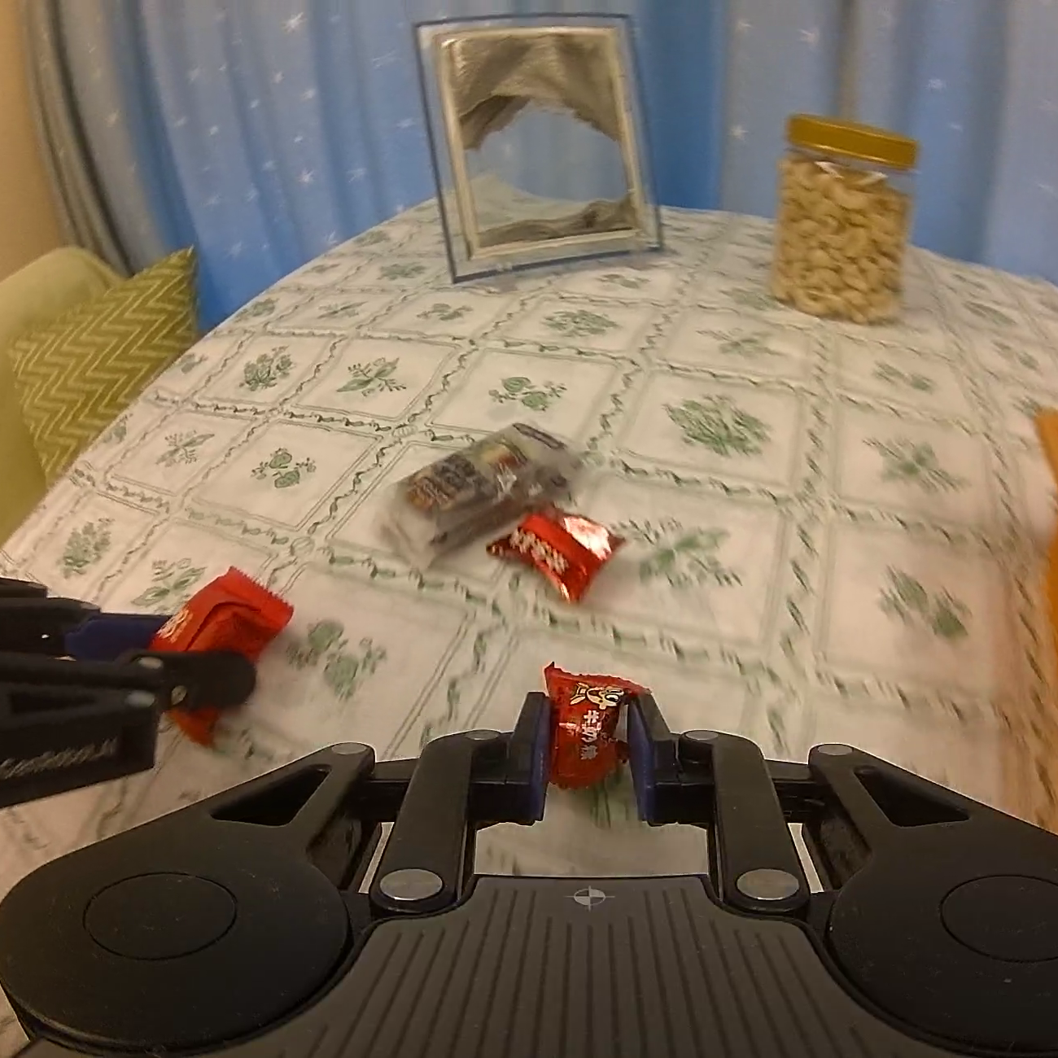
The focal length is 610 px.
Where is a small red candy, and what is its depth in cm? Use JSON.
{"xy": [588, 727], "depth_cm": 13.4}
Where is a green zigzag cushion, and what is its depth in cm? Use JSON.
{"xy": [102, 357], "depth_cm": 66.9}
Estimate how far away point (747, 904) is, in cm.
5.4
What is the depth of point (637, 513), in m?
0.248
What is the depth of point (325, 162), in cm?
69.6
